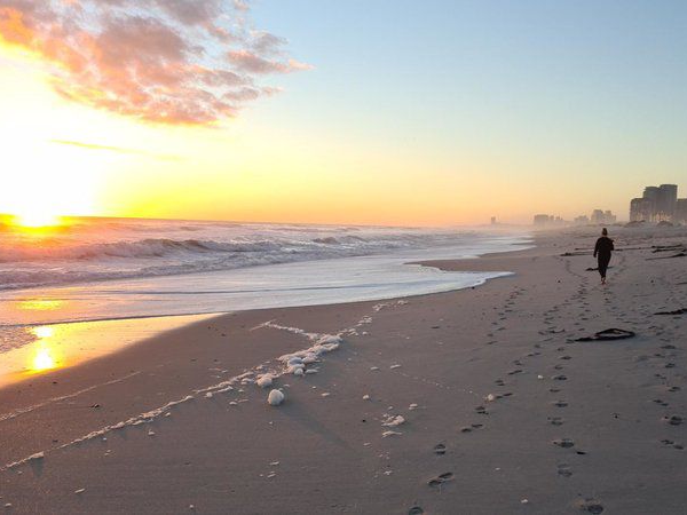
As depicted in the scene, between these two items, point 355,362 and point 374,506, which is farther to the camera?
point 355,362

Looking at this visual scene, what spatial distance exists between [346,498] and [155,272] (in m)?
21.8

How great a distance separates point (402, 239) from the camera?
6065 centimetres

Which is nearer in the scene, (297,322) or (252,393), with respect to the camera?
(252,393)

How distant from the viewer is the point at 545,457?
4063mm

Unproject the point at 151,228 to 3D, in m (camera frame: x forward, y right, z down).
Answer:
(79.15, -29.47, -4.49)

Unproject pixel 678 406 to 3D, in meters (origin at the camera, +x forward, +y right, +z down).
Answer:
(4.83, 3.43, 1.53)

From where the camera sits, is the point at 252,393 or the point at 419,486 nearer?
the point at 419,486

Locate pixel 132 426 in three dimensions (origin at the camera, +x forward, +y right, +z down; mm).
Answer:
(5390, -2205, 1776)

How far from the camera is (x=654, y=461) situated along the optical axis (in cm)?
380

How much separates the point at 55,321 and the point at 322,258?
23.0 metres

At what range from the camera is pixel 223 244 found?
41.1 m

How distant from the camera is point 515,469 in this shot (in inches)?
153

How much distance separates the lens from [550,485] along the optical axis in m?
3.61

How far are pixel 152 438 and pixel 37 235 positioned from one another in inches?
1950

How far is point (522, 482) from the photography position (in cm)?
369

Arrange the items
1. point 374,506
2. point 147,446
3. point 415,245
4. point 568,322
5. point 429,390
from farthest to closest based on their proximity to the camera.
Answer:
point 415,245
point 568,322
point 429,390
point 147,446
point 374,506

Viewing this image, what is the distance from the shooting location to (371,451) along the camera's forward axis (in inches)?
176

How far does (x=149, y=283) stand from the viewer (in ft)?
65.3

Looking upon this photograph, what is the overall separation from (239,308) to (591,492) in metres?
10.6

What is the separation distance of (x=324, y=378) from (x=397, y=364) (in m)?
1.15

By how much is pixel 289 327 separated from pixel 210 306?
4.27 m

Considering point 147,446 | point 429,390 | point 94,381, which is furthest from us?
point 94,381
